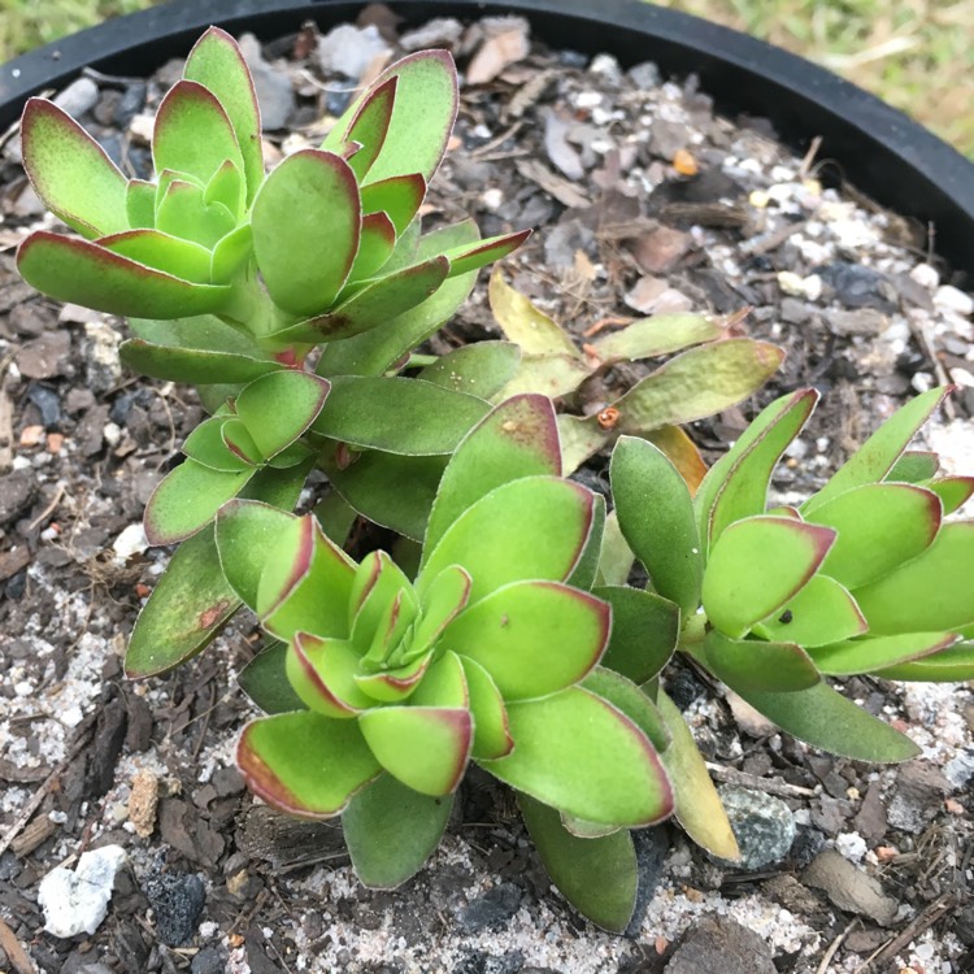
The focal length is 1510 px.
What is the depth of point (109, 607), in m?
0.354
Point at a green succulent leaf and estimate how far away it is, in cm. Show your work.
Location: (111, 279)
Edges: (17, 256), (220, 308)
Span in the image = sqrt((220 - 17)^2 + (308 - 256)^2) = 210 px
Real span: about 3.5 cm
Depth = focal length * real span / span in the image = 1510 * 3.5 / 210 = 25.2 cm
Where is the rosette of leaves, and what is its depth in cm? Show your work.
Location: (459, 672)
Edges: (237, 500), (649, 824)
Span in the image = sqrt((649 - 237)^2 + (824 - 500)^2) = 524 px
Real span: about 8.6 cm
Depth = focal length * real span / span in the image = 1510 * 8.6 / 524 = 24.8 cm
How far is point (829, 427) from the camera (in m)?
0.397
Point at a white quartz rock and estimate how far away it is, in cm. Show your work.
Location: (79, 892)
Edges: (48, 933), (120, 846)
Span in the image = sqrt((120 - 48)^2 + (933 - 846)^2) = 113 px
Real span: about 2.3 cm
Depth = focal length * real span / span in the image = 1510 * 2.3 / 113 = 30.7 cm
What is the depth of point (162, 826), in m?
0.324
